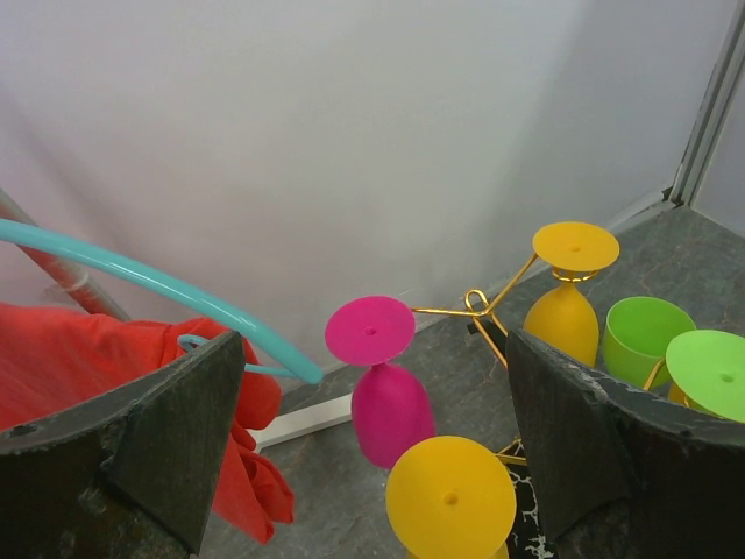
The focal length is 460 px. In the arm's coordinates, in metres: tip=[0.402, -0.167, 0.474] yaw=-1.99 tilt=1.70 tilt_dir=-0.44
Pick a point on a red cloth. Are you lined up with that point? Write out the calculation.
Red cloth: at (63, 358)
Going straight down, the gripper lands at: (425, 519)
Gap right in the picture ≈ -0.209 m
Gap up in the picture ≈ 0.076 m
Picture right, in the arm's axes = (cos(yaw), sin(yaw)) = (cos(-1.99), sin(-1.99)) = (-0.407, -0.913)
Picture up, in the arm's axes = (-sin(yaw), cos(yaw)) = (0.913, -0.407)
Move = gap right · picture right + gap up · picture up = -0.209 · (-0.407, -0.913) + 0.076 · (0.913, -0.407) = (0.154, 0.160) m
Goal = tip + move = (0.402, -0.167) + (0.154, 0.160) = (0.556, -0.007) m
Distance to move = √(0.154² + 0.160²) = 0.222 m
Lined up (within 0.02 m)? 0.222 ≥ 0.02, so no
